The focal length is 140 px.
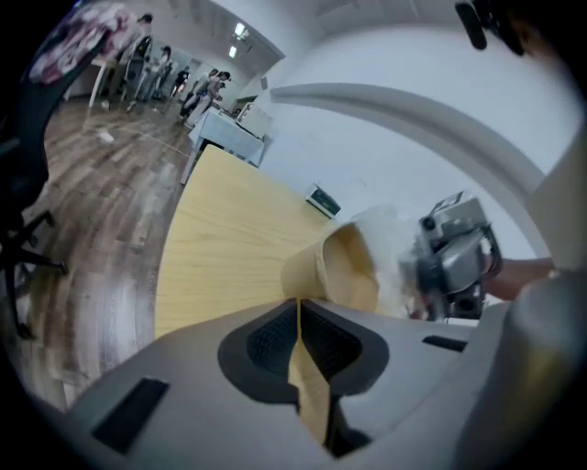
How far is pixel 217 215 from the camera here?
0.179 m

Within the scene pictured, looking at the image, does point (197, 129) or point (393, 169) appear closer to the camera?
point (393, 169)

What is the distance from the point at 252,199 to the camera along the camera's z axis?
0.279 meters

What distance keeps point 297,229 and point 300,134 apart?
1.089 metres

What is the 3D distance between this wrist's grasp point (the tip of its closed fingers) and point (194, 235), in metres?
0.131

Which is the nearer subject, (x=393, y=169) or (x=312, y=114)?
(x=393, y=169)

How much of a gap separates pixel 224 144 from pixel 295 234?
1.276m

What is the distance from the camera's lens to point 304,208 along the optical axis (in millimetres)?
482

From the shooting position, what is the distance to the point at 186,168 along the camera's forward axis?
104.4 cm

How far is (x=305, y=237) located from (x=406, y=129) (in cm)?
78.1

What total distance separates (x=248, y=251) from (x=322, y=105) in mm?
1389

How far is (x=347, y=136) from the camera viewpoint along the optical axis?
0.727m

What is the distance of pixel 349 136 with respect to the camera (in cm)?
71.4

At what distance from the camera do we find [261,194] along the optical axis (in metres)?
0.330

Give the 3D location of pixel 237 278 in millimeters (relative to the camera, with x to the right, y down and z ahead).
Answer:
(-61, 49, 135)

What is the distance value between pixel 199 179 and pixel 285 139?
125.8 centimetres

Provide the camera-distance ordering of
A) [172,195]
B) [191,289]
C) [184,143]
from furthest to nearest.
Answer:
[184,143] → [172,195] → [191,289]

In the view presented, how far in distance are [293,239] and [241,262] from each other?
13.6 cm

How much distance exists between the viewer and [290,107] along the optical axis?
50.25 inches

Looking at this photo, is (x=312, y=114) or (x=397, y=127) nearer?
(x=397, y=127)

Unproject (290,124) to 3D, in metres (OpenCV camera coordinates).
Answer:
(-0.049, -1.083, 1.179)

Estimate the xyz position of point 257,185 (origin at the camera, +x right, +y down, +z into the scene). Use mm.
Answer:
(-100, -124, 349)

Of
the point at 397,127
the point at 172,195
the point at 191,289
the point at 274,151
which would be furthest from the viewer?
the point at 274,151

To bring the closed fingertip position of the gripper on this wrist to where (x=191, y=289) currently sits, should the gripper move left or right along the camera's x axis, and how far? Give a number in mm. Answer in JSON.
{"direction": "left", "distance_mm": 96}

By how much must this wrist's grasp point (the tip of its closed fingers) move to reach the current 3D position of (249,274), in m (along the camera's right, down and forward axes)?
(-0.059, -0.005, 0.040)

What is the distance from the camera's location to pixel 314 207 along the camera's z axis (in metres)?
0.597
